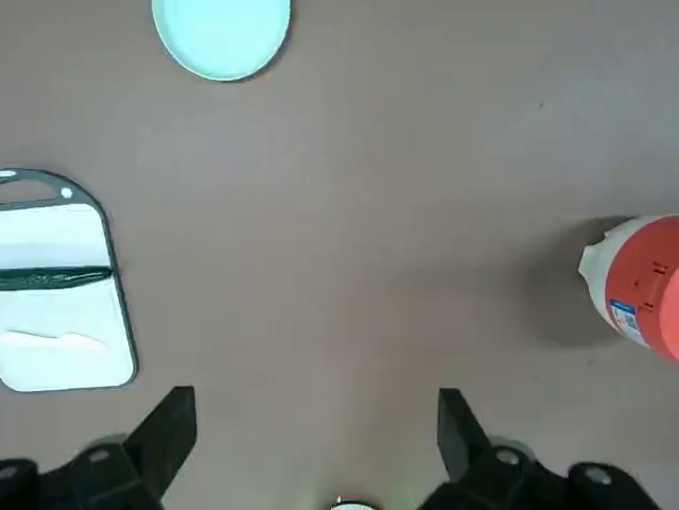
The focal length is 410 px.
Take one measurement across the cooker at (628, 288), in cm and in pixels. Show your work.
Physical size ~ 15.3 cm
Opposite edges: (628, 220), (628, 338)
Size in the image = 338 - 220 = 118 px
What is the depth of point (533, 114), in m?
0.568
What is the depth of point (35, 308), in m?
0.669
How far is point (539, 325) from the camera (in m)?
0.632
